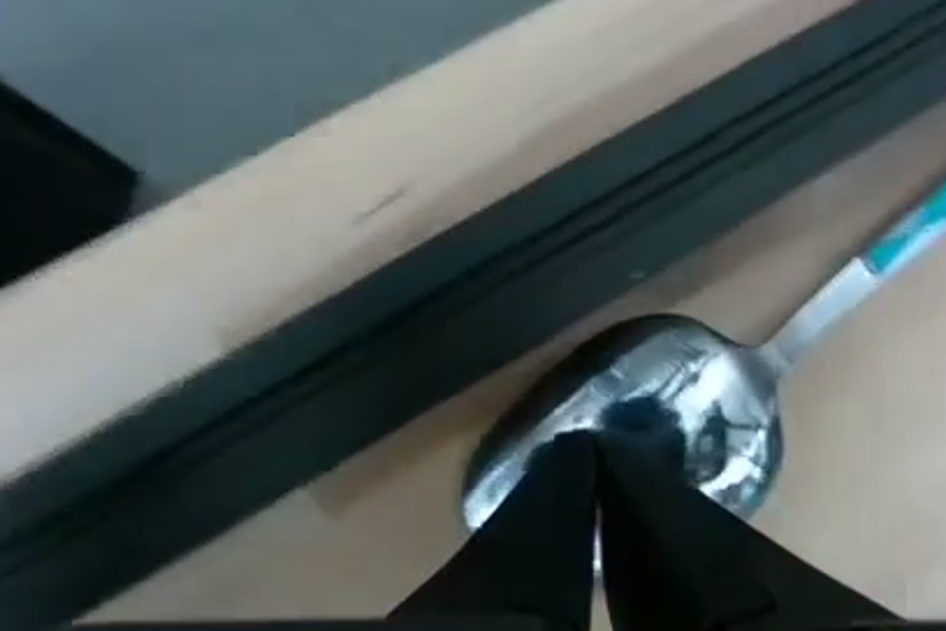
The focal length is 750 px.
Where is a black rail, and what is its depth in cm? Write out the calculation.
Pixel: (469, 263)
Opposite edges: (448, 232), (518, 352)
Span in pixels = sqrt((518 - 448)**2 + (352 - 232)**2) = 139 px
Physical span ~ 1.7 cm
Distance = focal length * physical span / span in pixels = 750 * 1.7 / 139 = 9.2 cm
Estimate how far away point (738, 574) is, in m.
0.065
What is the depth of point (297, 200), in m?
0.087
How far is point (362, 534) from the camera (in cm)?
10.0
